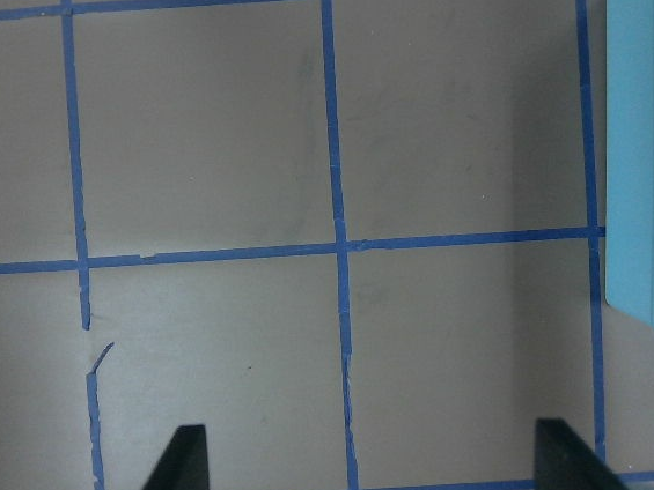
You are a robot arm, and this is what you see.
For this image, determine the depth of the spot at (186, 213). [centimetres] 51.2 centimetres
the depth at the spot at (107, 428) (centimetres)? 52.3 centimetres
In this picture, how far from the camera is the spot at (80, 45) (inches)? 19.9 inches
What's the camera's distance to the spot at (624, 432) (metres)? 0.518 metres
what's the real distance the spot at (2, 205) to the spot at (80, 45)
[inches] 6.7 inches
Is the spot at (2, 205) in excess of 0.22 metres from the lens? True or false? true
